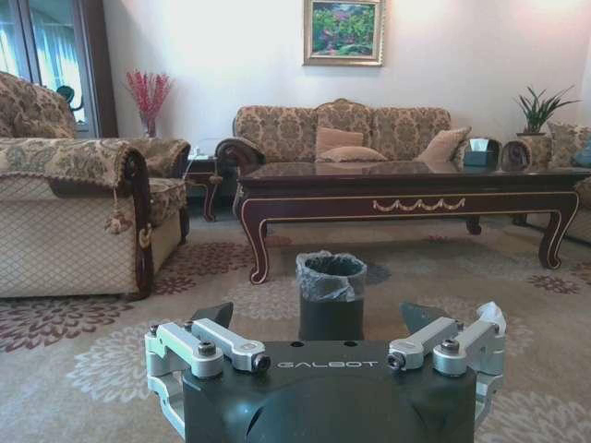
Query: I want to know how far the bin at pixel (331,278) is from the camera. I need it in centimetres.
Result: 111.9 centimetres
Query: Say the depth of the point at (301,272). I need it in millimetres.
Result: 1177 millimetres
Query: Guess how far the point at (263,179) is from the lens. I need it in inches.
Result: 62.8 inches
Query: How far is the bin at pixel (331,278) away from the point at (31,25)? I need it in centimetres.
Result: 337.9 centimetres
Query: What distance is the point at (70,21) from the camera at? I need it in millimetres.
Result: 2958 millimetres
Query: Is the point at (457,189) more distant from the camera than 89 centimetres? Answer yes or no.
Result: yes
